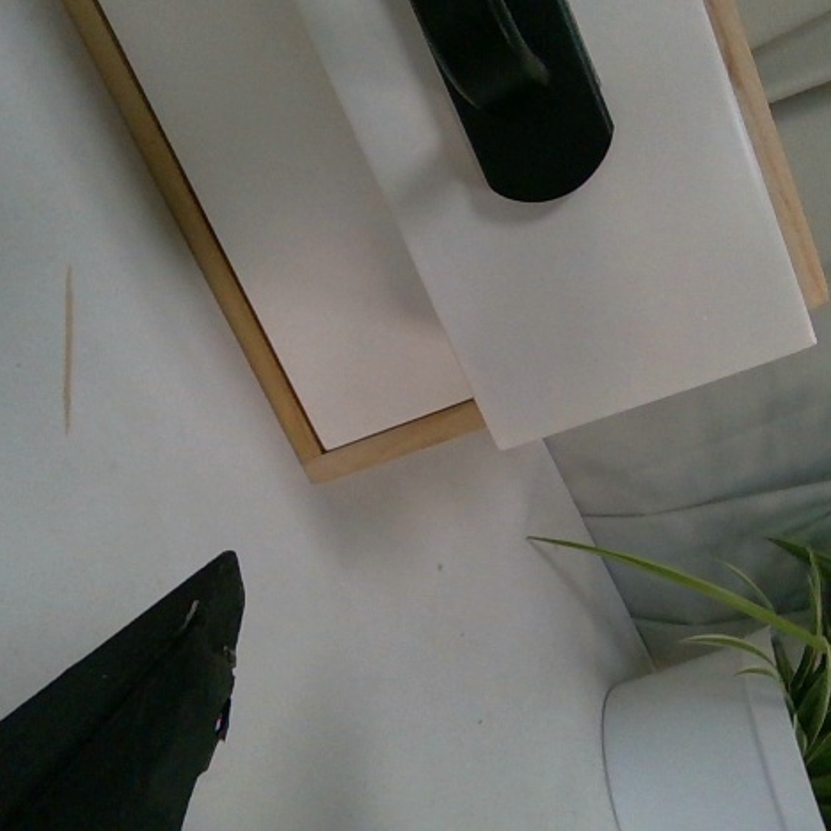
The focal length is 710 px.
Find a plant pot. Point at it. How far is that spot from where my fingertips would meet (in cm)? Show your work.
Where the fingertips would meet: at (519, 572), depth ≈ 10.0 cm
Plant pot: at (698, 737), depth ≈ 46.2 cm
Forward = object depth - fingertip depth = 46.2 - 10.0 = 36.2 cm
Right of the fingertips ≈ 14.7 cm
Down from the fingertips ≈ 19.1 cm
Total distance = √(forward² + right² + down²) = √(36.2² + 14.7² + 19.1²) = 43.5 cm
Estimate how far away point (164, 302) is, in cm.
26.0
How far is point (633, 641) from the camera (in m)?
0.645
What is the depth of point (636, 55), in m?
0.142
